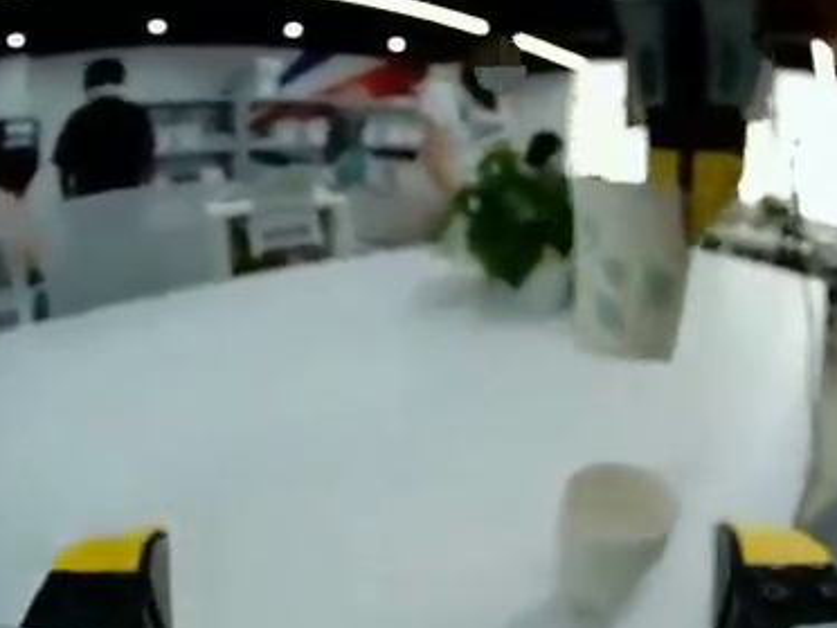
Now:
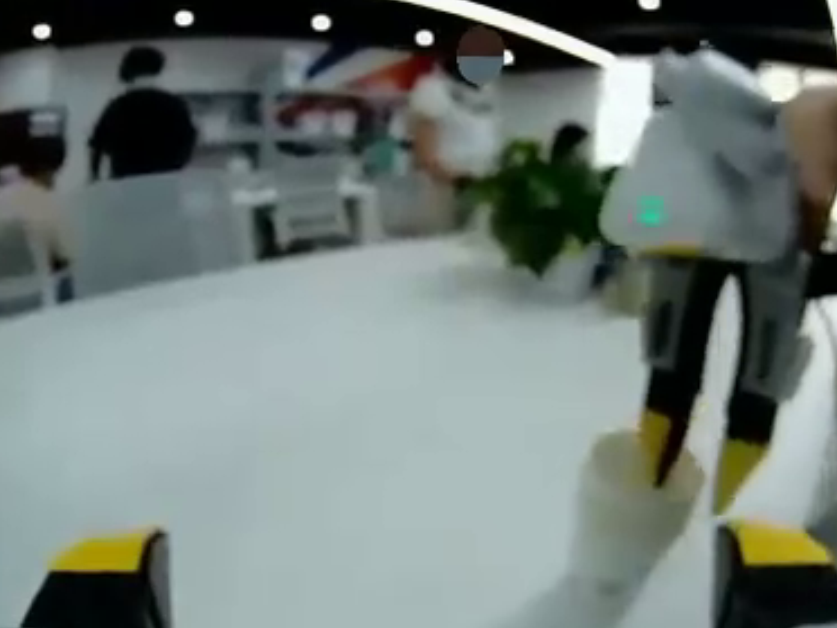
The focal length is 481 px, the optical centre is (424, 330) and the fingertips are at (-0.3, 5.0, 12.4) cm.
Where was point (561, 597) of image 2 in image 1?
[546, 617]
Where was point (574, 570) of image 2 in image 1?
[559, 590]
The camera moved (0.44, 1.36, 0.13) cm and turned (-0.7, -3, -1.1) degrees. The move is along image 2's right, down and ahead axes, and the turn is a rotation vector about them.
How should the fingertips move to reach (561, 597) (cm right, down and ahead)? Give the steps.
Same point in image 1: (546, 617)
Lens distortion: too large to triangulate
Depth by eye ~ 28.5 cm
Right of the camera ~ 9.5 cm
Down from the camera ~ 18.4 cm
From the fingertips = (right, down, depth) - fingertips = (9.5, 18.4, 28.5) - (-0.3, 5.0, 12.4) = (9.8, 13.4, 16.1) cm
Would the fingertips close on that exact spot? no
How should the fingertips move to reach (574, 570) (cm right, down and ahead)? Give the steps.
Same point in image 1: (559, 590)
Lens distortion: too large to triangulate
Depth by eye ~ 29.5 cm
Right of the camera ~ 10.6 cm
Down from the camera ~ 16.8 cm
From the fingertips = (right, down, depth) - fingertips = (10.6, 16.8, 29.5) - (-0.3, 5.0, 12.4) = (10.9, 11.8, 17.1) cm
Would the fingertips close on that exact spot? no
